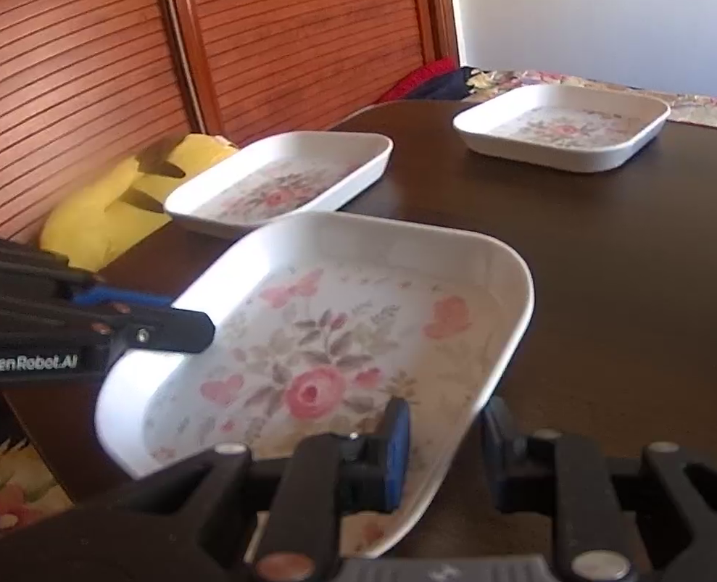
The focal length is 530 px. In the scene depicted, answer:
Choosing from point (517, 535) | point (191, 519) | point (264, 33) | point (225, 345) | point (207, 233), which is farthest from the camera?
point (264, 33)

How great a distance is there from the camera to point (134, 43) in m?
0.800

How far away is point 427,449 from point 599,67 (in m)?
2.232

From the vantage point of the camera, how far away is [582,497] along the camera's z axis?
7.0 centimetres

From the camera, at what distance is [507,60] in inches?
85.80

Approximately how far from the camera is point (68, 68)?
0.726 m

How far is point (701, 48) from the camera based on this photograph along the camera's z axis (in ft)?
5.226

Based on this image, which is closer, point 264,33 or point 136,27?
point 136,27

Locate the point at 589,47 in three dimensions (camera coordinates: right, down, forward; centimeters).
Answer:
(91.9, -101.4, 190.5)

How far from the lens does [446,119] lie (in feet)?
1.563

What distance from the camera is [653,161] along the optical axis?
1.084ft

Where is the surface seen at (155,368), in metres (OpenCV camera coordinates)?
(-0.083, 0.031, 0.205)

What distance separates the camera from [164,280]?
0.335m

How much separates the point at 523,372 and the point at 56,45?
0.857 metres

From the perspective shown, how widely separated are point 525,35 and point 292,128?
149.9cm

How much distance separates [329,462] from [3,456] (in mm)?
725

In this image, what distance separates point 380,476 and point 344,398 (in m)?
0.081

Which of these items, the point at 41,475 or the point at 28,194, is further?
the point at 28,194

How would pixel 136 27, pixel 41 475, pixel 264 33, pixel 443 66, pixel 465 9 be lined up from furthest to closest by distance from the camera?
pixel 465 9
pixel 443 66
pixel 264 33
pixel 136 27
pixel 41 475

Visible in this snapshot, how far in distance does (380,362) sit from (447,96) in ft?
4.004

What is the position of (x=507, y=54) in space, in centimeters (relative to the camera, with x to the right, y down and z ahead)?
(63.6, -105.7, 216.4)

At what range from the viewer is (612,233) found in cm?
26.7

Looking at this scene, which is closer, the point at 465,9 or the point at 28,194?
the point at 28,194
